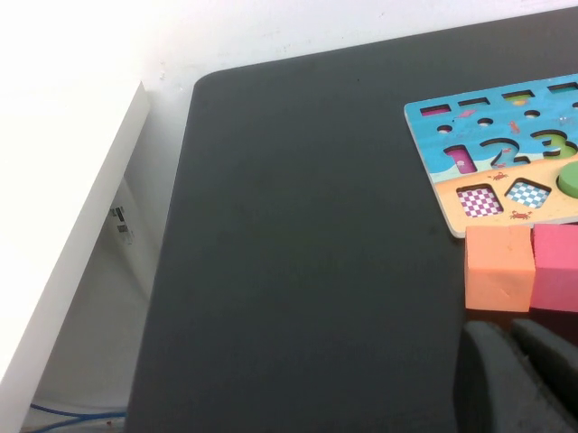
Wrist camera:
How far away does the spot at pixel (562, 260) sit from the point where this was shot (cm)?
33 cm

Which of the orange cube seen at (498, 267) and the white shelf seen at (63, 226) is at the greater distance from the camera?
the white shelf

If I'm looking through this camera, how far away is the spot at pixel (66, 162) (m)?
0.60 m

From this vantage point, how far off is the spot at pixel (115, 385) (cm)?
95 cm

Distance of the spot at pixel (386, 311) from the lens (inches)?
15 in

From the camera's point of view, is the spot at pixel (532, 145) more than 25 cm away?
yes

